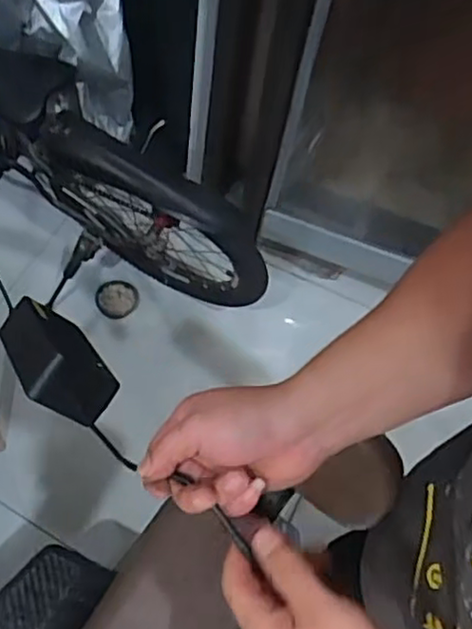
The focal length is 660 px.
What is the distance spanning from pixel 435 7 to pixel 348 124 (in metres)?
0.32

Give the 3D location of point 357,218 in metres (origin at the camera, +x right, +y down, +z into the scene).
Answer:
(0.318, -0.271, 1.914)

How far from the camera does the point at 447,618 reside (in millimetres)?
545

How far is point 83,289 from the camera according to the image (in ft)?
5.10

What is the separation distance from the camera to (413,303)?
17.23 inches

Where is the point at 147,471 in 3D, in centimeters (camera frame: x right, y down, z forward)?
(-6.5, 11.0, 46.1)

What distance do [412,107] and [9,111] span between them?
1102 mm

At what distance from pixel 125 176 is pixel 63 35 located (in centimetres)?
25.3

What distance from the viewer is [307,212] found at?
5.971ft

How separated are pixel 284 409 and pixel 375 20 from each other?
1.39m

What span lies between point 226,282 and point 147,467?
0.99 m

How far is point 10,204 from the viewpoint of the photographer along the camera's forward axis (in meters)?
1.71

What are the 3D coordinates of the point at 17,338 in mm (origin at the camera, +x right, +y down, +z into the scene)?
(-253, 26, 720)

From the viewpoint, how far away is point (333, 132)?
1714mm

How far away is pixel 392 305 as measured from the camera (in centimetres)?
44.6

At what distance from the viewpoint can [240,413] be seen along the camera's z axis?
431 millimetres

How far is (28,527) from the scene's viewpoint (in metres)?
1.30
